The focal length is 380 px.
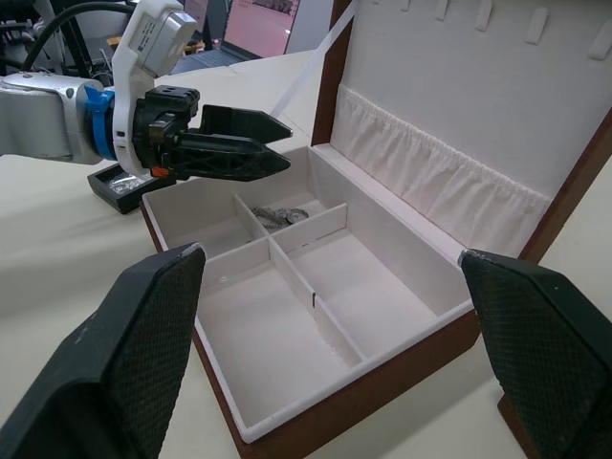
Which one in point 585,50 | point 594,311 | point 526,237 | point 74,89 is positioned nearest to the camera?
point 594,311

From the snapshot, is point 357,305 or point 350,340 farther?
point 357,305

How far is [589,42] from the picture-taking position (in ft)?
0.585

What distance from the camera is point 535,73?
203 mm

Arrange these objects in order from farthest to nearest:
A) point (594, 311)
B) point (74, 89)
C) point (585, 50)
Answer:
1. point (74, 89)
2. point (585, 50)
3. point (594, 311)

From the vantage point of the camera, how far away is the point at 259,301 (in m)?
0.287

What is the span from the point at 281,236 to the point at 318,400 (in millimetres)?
152

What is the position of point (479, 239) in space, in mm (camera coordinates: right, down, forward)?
(116, 8, 250)

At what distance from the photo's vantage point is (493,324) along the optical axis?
8.7 cm

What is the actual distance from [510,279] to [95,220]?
1.300 ft

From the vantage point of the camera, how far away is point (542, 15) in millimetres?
193

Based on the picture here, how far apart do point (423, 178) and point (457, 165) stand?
1.24 inches

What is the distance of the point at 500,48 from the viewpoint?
0.216 metres

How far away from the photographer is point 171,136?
24.6 cm

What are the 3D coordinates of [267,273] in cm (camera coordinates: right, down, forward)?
(-3.3, 3.7, 30.9)

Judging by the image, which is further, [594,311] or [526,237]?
[526,237]

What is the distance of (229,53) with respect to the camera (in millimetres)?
1172

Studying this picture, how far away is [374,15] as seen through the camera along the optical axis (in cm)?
29.7

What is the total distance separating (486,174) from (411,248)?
0.072 m

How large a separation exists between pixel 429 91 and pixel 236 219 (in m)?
0.200

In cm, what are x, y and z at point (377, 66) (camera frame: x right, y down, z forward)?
(5.8, -13.3, 30.7)

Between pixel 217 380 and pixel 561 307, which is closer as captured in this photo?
pixel 561 307

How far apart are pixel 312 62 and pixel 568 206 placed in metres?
0.230
